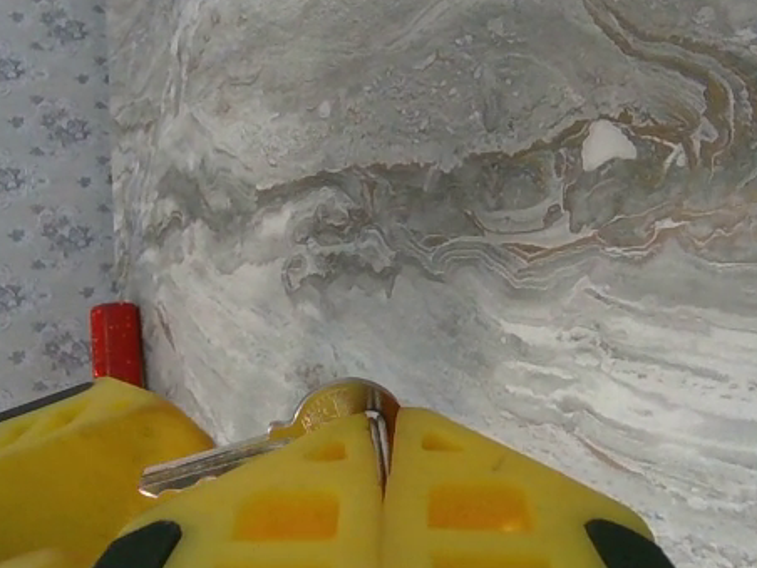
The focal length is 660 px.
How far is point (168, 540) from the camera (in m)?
0.061
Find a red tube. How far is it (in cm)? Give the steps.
Location: (114, 320)
Opposite edges: (91, 344), (141, 344)
Size in the image = 141 - 91 = 50 px
Physical size ≈ 4.0 cm
Distance from the camera = focal length * physical size / size in the image = 660 * 4.0 / 50 = 52.8 cm
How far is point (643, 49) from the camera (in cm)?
22.9
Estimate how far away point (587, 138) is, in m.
0.246
